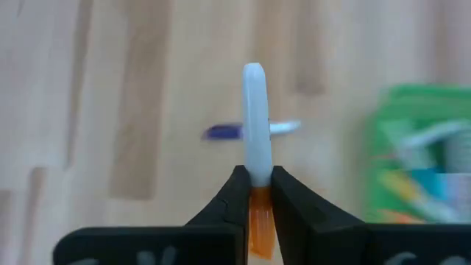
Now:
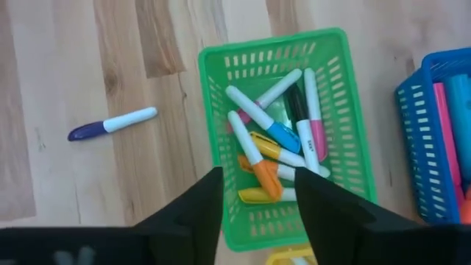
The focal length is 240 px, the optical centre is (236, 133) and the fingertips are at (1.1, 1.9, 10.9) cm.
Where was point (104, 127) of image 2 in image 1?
[238, 133]
